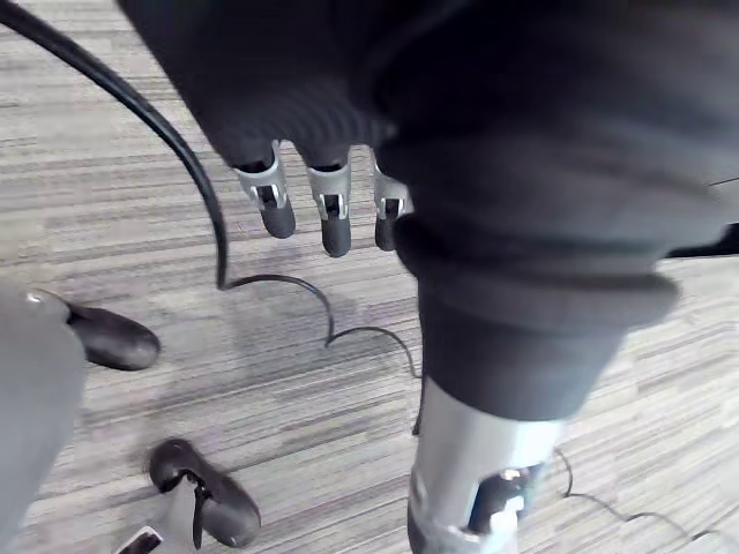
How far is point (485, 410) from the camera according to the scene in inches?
3.15

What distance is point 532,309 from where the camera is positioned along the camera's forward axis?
6.7cm

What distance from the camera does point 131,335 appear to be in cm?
49.8

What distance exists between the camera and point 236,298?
567mm

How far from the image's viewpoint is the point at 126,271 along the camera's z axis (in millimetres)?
527

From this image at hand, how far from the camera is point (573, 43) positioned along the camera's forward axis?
4.6 centimetres

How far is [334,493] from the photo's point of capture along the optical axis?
64.1 centimetres

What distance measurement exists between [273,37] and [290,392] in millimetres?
597

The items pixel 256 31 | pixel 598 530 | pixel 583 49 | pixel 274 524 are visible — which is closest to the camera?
pixel 583 49

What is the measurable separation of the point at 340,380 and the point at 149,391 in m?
0.296

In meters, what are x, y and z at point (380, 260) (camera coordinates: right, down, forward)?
(0.003, -0.050, 0.631)

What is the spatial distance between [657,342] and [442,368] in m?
1.009

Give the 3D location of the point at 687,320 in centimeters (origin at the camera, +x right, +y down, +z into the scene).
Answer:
(76.3, 8.0, 86.4)

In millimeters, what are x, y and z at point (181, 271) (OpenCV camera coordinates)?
(-308, -25, 546)

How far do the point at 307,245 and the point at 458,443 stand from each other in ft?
1.763

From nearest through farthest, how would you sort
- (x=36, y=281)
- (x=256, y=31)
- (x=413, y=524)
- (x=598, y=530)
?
1. (x=256, y=31)
2. (x=413, y=524)
3. (x=36, y=281)
4. (x=598, y=530)

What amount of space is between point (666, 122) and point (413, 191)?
0.134ft

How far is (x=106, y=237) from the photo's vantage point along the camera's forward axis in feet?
1.705

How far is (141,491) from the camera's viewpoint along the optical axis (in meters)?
0.541

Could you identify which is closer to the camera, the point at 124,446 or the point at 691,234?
the point at 691,234

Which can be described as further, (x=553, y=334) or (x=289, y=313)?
(x=289, y=313)

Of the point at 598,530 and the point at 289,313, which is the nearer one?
the point at 289,313
